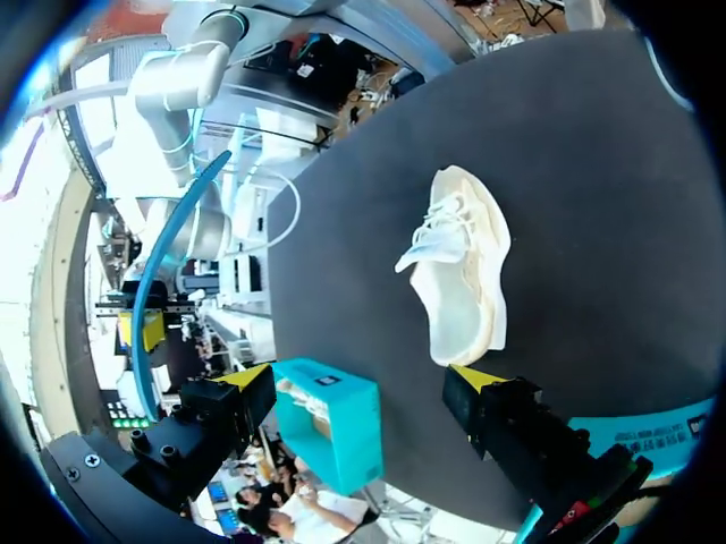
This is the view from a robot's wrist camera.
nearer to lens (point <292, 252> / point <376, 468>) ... Point <376, 468>.
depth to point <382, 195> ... 0.49 m.
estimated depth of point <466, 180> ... 0.29 m.
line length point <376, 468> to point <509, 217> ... 0.64 m.
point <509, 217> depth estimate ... 0.30 m.
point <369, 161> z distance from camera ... 0.52 m.
